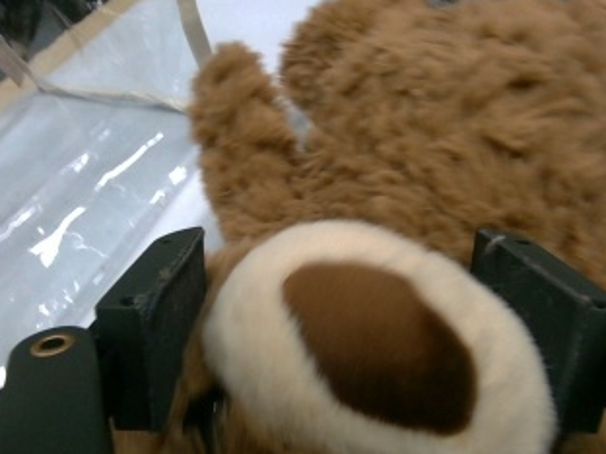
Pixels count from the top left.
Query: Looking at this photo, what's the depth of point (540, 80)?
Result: Roughly 13.4 cm.
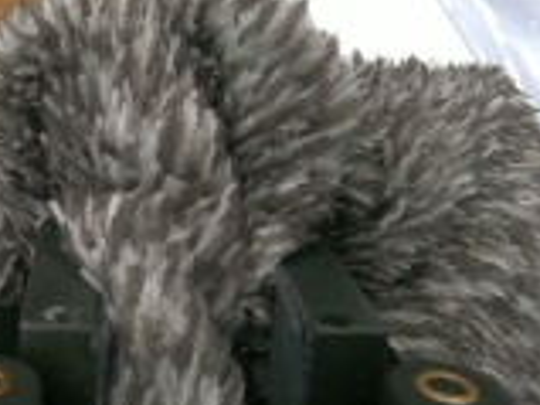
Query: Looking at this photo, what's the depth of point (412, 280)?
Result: Roughly 10.5 cm.
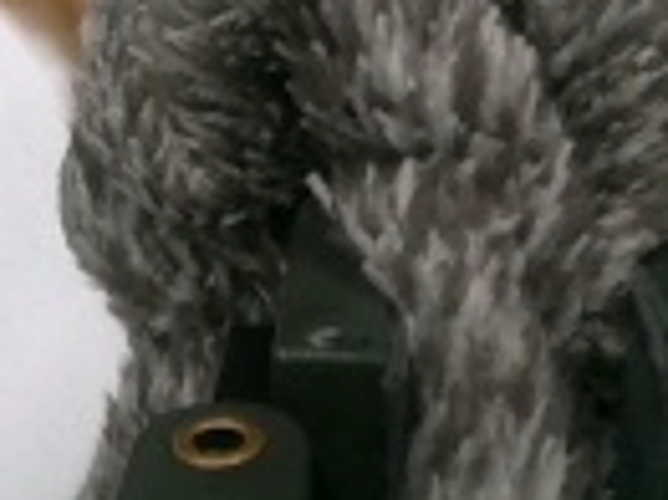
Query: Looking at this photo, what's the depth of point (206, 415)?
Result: Roughly 7.3 cm.
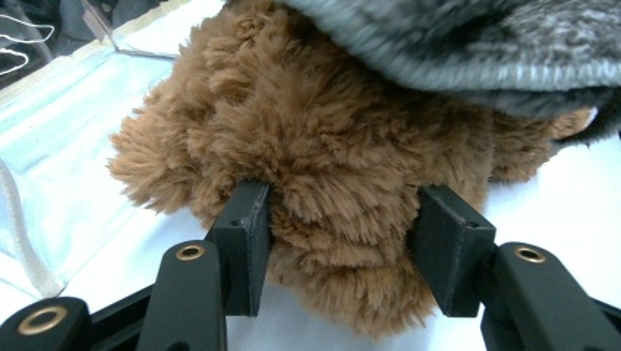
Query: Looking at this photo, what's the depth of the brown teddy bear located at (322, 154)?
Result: Roughly 8.4 cm.
